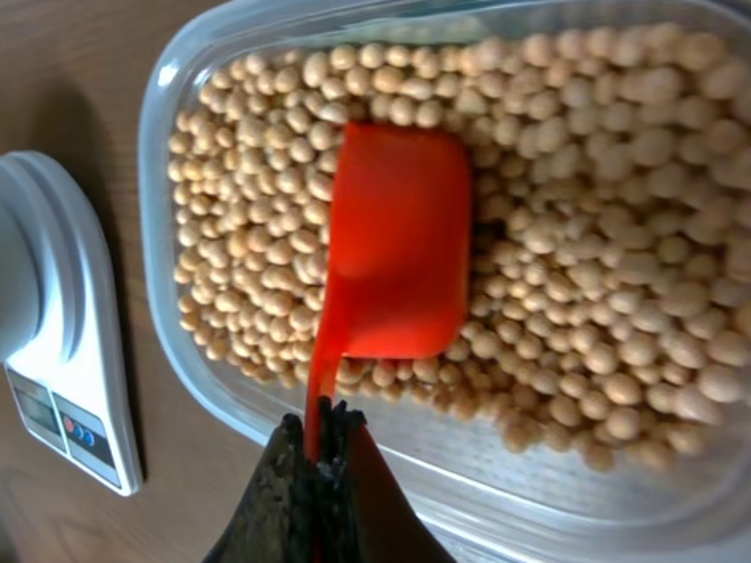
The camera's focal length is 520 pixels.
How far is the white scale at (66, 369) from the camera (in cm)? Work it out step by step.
Actual span ≈ 22.1 cm
Opposite edges: (20, 151), (95, 477)
Apparent span = sqrt((95 - 20)^2 + (477 - 151)^2) = 335 px
Depth = focal length * actual span / apparent span = 520 * 22.1 / 335 = 34.3 cm
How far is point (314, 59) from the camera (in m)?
0.127
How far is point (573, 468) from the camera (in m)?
0.113
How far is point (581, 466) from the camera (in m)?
0.112
